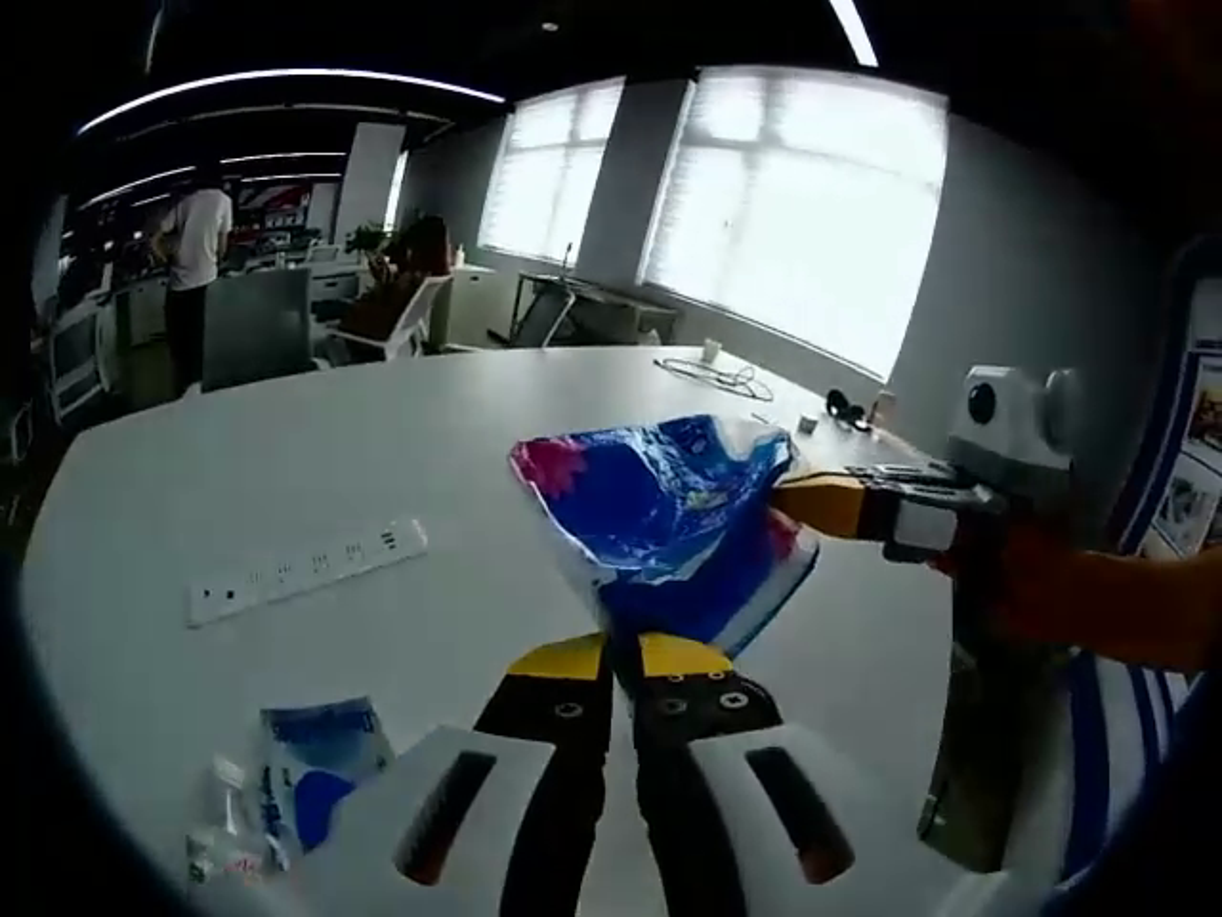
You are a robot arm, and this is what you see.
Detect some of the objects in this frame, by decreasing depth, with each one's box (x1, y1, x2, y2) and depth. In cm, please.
office chair: [328, 275, 453, 361], 169.9 cm
black cable: [653, 357, 775, 403], 134.8 cm
blue and white packet: [510, 415, 819, 657], 15.1 cm

